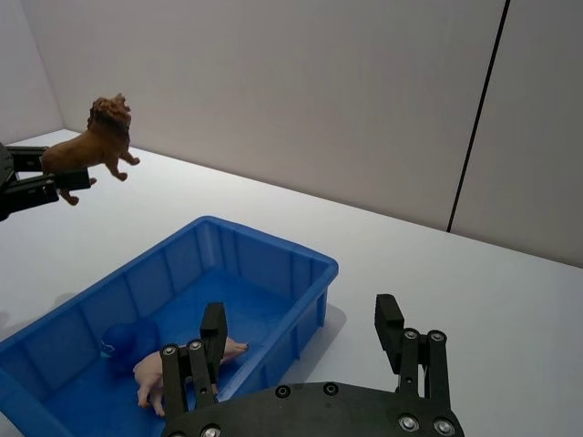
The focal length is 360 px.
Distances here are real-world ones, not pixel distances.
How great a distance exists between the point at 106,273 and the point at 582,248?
23.33 inches

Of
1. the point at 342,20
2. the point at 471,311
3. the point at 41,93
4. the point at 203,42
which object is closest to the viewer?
the point at 471,311

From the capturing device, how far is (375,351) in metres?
0.341

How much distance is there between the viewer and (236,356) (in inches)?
12.54

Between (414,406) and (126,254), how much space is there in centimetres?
45.9

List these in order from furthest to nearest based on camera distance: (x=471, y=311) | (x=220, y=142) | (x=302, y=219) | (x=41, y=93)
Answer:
(x=41, y=93)
(x=220, y=142)
(x=302, y=219)
(x=471, y=311)

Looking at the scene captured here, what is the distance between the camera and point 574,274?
0.429 m

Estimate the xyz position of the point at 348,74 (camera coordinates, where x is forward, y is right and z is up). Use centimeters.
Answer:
(49.2, 8.1, 20.0)

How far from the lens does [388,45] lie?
1.474 ft

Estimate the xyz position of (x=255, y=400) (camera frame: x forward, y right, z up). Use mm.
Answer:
(113, -11, -57)

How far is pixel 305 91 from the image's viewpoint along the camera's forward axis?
538mm

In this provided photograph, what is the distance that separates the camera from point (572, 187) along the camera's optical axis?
41.1 centimetres

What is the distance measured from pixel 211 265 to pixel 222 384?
159mm

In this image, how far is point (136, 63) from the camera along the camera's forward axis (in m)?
0.691

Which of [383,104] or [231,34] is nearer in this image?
[383,104]

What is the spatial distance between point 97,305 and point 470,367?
34.3 cm

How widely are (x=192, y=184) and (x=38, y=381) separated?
40.8 cm

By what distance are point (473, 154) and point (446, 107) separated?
0.068 metres

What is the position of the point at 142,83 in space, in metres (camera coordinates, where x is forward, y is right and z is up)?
(0.708, -0.293, 0.270)

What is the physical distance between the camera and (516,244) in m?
0.475

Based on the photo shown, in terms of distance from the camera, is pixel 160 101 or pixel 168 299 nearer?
pixel 168 299

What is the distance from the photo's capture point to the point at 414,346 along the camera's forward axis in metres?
0.146

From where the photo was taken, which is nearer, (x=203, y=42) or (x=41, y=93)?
(x=203, y=42)
